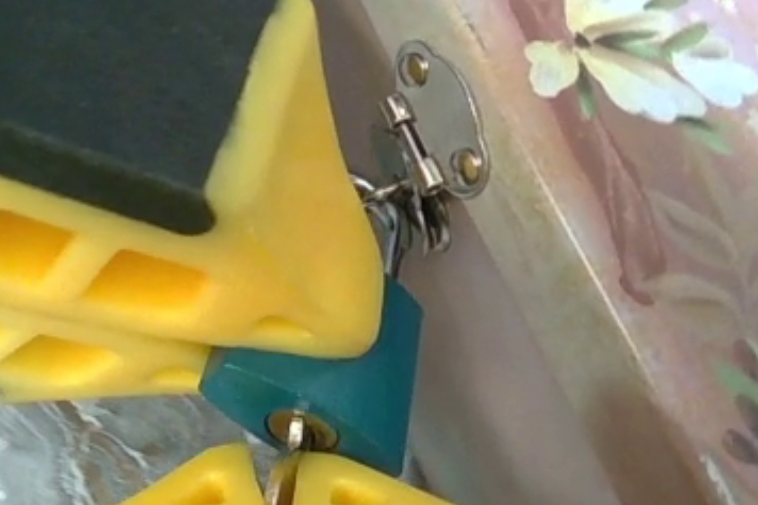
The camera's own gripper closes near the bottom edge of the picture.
**I want to know how far the padlock @ x=352, y=405 is from the camera.**
~9.0 cm

**In the wrist camera, up or down from the end effector centerline, how far is the padlock @ x=352, y=405?**
up 1.2 cm

**Which way, and how far, should the hand shift sideways to be centered on the padlock @ x=352, y=405?**
right 0.7 cm

